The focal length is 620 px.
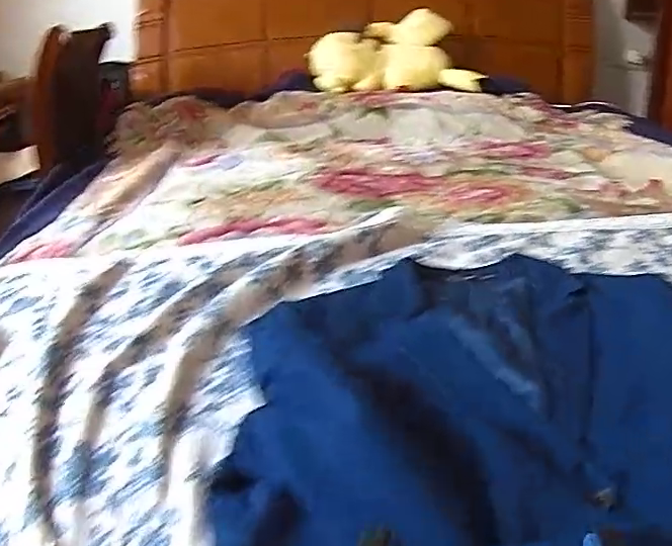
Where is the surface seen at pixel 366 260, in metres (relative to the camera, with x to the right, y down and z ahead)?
(0.036, -0.015, 0.742)

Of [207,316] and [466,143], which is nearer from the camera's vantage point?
[207,316]

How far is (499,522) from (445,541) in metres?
0.034

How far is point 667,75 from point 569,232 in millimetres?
1144

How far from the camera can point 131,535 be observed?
0.357 metres

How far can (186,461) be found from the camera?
414 millimetres

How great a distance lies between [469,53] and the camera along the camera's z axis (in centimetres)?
185.1

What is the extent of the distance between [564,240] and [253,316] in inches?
16.31

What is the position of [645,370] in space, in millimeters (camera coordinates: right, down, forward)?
(260, 79, 474)

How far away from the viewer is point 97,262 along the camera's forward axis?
0.794 meters

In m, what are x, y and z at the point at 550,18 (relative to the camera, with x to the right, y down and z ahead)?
(0.644, -0.865, 1.848)

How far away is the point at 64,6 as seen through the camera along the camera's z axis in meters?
1.826

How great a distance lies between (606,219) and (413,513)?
25.15 inches

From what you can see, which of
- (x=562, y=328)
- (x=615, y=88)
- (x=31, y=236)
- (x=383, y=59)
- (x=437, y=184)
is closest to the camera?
(x=562, y=328)

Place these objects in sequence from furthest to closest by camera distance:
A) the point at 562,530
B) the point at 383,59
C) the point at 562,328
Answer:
the point at 383,59, the point at 562,328, the point at 562,530

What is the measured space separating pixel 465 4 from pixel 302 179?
1.075 meters

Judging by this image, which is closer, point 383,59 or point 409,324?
point 409,324

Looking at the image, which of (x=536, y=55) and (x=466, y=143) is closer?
(x=466, y=143)

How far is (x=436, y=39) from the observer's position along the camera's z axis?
68.21 inches

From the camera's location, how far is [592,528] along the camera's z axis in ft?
1.000

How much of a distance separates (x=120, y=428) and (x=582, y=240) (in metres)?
0.601

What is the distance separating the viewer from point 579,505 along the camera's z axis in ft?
1.060

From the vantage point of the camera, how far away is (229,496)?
14.26 inches
